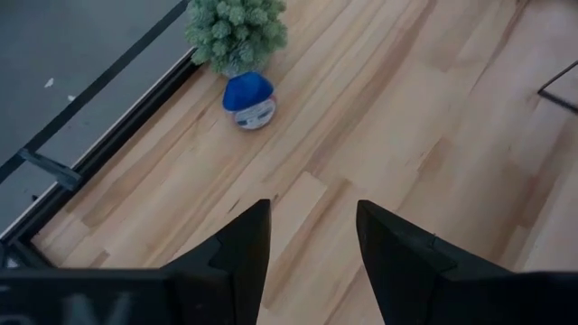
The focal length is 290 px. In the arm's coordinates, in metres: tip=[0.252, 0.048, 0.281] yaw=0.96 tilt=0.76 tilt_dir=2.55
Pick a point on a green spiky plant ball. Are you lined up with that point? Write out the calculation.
Green spiky plant ball: at (236, 28)
Spot straight below the gripper: (305, 270)
Gap right in the image ≈ -0.086 m
Gap up in the image ≈ 0.292 m
Image right, in the arm's axes = (cos(yaw), sin(yaw)) = (cos(0.96), sin(0.96)) = (0.574, 0.819)
Image up, in the arm's axes = (-sin(yaw), cos(yaw)) = (-0.819, 0.574)
Move = gap right · image right + gap up · image up = -0.086 · (0.574, 0.819) + 0.292 · (-0.819, 0.574) = (-0.289, 0.097) m
New position = tip + move = (0.252, 0.048) + (-0.289, 0.097) = (-0.037, 0.145) m
Distance to move = √((-0.289)² + 0.097²) = 0.305 m
Lined up (within 0.02 m)? 0.305 ≥ 0.02, so no
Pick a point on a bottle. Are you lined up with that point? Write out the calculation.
Bottle: at (249, 103)
Spot straight below the gripper: (305, 270)
Gap right in the image ≈ -0.069 m
Gap up in the image ≈ 0.200 m
Image right, in the arm's axes = (cos(yaw), sin(yaw)) = (cos(0.96), sin(0.96)) = (0.574, 0.819)
Image up, in the arm's axes = (-sin(yaw), cos(yaw)) = (-0.819, 0.574)
Move = gap right · image right + gap up · image up = -0.069 · (0.574, 0.819) + 0.200 · (-0.819, 0.574) = (-0.203, 0.058) m
New position = tip + move = (0.252, 0.048) + (-0.203, 0.058) = (0.049, 0.106) m
Distance to move = √((-0.203)² + 0.058²) = 0.211 m
Lined up (within 0.02 m)? 0.211 ≥ 0.02, so no
